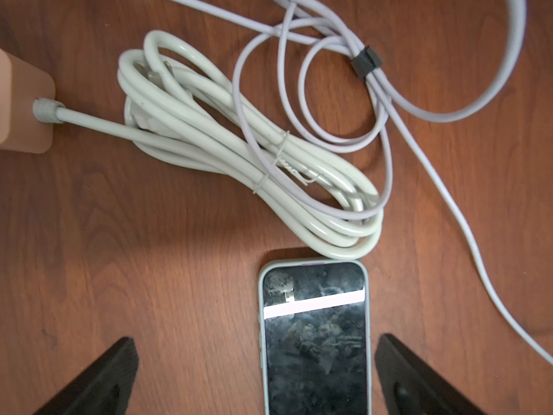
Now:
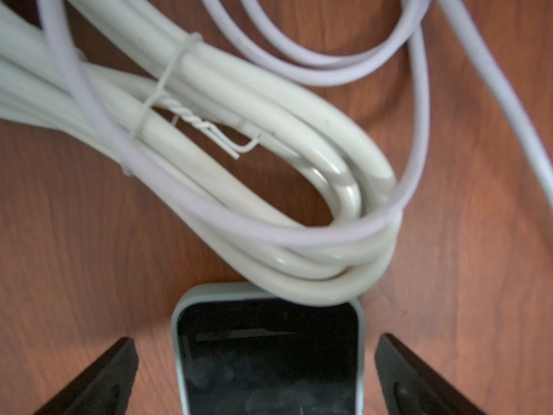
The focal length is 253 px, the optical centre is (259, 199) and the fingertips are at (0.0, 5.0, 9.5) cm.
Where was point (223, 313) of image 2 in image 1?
[289, 273]
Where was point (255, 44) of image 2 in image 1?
[310, 133]
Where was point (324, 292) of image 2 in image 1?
[347, 252]
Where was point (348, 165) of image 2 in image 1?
[356, 189]
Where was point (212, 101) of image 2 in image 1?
[296, 160]
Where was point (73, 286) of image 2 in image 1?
[193, 264]
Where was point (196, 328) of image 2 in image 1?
[272, 283]
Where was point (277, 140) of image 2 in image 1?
[322, 178]
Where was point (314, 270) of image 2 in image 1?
[342, 240]
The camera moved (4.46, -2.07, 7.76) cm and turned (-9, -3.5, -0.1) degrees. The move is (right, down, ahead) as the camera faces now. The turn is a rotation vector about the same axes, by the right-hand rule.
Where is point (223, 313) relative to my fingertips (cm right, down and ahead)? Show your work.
In image 1: (289, 273)
Lens distortion: small
Without the rotation = (289, 273) rotated by (9, 3.5, 0.1) degrees = (304, 232)
Shift in x = 304 − 223 = 81 px
Pixels from centre = 304 − 259 = 45 px
Depth = (focal length × move right − pixels from centre × move ahead) ÷ shift = (253 × 4.46 − 45 × 7.76) ÷ 81 = (1128.38 − 349.2) ÷ 81 = 779.18 ÷ 81 = 9.6 cm
Right of the camera ≈ -1.4 cm
Down from the camera ≈ 4.1 cm
From the fingertips = (right, down, depth) − fingertips = (-1.4, 4.1, 9.6) − (0.0, 5.0, 9.5) = (-1.4, -0.9, 0.1) cm
Would the fingertips close on that exact spot? maybe
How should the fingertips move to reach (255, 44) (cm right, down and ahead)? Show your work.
In image 1: (310, 133)
Lens distortion: small
Without the rotation = (310, 133) rotated by (9, 3.5, 0.1) degrees = (330, 87)
Shift in x = 330 − 255 = 75 px
Pixels from centre = 330 − 259 = 71 px
Depth = (focal length × move right − pixels from centre × move ahead) ÷ shift = (253 × 4.46 − 71 × 7.76) ÷ 75 = (1128.38 − 550.96) ÷ 75 = 577.42 ÷ 75 = 7.7 cm
Right of the camera ≈ -0.1 cm
Down from the camera ≈ -4.5 cm
From the fingertips = (right, down, depth) − fingertips = (-0.1, -4.5, 7.7) − (0.0, 5.0, 9.5) = (-0.1, -9.5, -1.8) cm
Would the fingertips close on that exact spot? no
